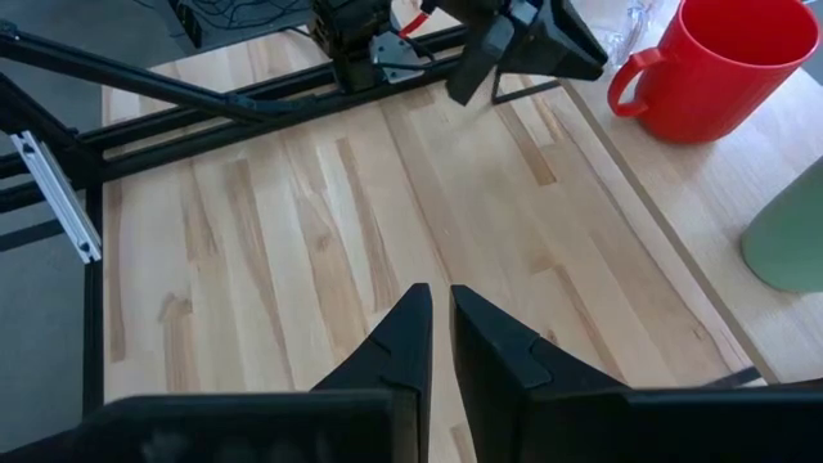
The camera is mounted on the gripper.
### What is the forward (approach-axis) distance from the jaw tips to the red mug?
About 0.251 m, forward only.

### What is the forward (approach-axis) distance from the jaw tips to the green cup?
About 0.143 m, forward only.

### Is the green cup left or right of the robot hand?
It's right for the green cup.

### Sideways, where's the red mug compared to the fingertips?
0.239 m right.

